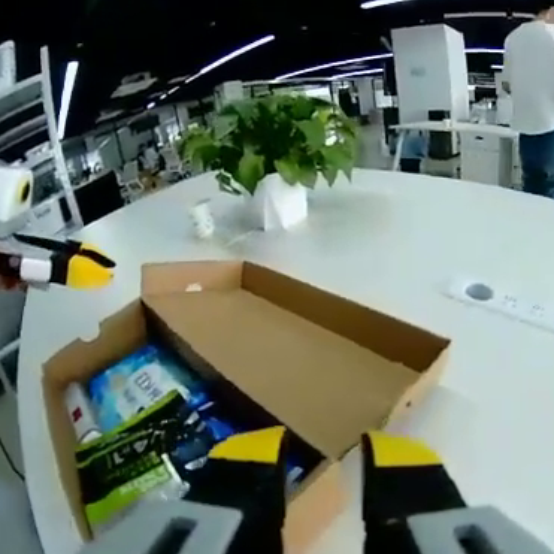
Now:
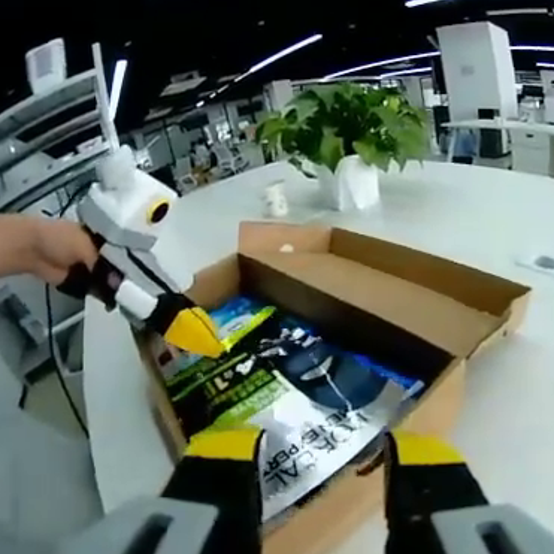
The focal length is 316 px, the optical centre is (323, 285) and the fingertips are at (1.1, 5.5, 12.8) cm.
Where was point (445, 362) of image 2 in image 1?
[318, 459]
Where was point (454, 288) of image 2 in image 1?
[368, 338]
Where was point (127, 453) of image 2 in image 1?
[57, 507]
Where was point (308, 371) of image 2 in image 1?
[194, 459]
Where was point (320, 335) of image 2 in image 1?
[212, 399]
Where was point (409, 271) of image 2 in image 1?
[322, 316]
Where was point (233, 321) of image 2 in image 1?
[141, 370]
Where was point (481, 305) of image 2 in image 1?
[396, 356]
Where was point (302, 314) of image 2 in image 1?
[201, 374]
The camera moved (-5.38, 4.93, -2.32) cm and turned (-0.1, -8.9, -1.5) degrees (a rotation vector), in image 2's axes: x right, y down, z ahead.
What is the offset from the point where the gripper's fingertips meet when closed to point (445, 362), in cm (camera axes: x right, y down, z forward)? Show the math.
In image 1: (318, 459)
Lens distortion: too large to triangulate
Depth by eye: about 17.7 cm
Right of the camera: about 7.4 cm
Down from the camera: about 4.6 cm
From the fingertips = (right, down, depth) - fingertips = (7.4, 4.6, 17.7) - (1.1, 5.5, 12.8) = (6.3, -0.9, 4.9) cm
Between the fingers? no
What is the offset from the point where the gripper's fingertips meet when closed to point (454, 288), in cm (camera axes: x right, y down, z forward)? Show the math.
In image 1: (368, 338)
Lens distortion: small
With the camera's turn undone = (368, 338) rotated by (0.1, 8.9, 1.5) degrees = (418, 341)
Shift in y = 341 - 288 = 53 px
Pixels from centre = 341 - 285 = 56 px
Depth = (focal length * move down - pixels from centre * move ahead) / shift = (316 * 4.93 - 56 * (-2.32)) / 53 = (1557.88 - (-129.92)) / 53 = 1687.8 / 53 = 31.8 cm
Right of the camera: about 14.1 cm
Down from the camera: about 0.4 cm
From the fingertips = (right, down, depth) - fingertips = (14.1, 0.4, 31.8) - (1.1, 5.5, 12.8) = (13.0, -5.1, 19.0) cm
Between the fingers? no
